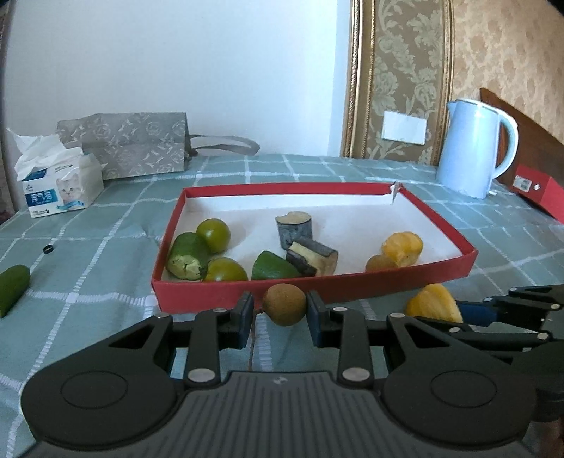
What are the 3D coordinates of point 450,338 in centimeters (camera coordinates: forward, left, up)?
(7.0, -5.7, -3.5)

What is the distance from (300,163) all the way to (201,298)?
0.465 meters

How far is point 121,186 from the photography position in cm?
42.5

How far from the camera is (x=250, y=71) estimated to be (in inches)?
26.40

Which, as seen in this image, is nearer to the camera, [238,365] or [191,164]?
[238,365]

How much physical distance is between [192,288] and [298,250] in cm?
9.4

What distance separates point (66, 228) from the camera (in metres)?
0.286

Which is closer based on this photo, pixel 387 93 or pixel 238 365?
pixel 238 365

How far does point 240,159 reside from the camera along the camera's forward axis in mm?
583

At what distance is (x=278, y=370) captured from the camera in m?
0.157

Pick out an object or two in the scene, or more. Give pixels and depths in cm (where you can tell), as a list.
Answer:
- tissue box (60,190): 30.7 cm
- brown round fruit (284,304): 14.2 cm
- red box (543,194)
- small black ring (48,249)
- yellow fruit (403,249): 25.2 cm
- red tray (226,292): 18.3 cm

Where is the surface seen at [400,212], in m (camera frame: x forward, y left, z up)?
(0.374, -0.184, 0.034)

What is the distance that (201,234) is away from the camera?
243 millimetres

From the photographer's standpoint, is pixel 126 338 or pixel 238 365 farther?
pixel 238 365

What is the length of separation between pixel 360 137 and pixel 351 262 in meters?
0.586

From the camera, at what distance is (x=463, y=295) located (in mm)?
221

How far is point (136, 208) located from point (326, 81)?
2.229ft

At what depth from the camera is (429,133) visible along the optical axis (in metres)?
0.759
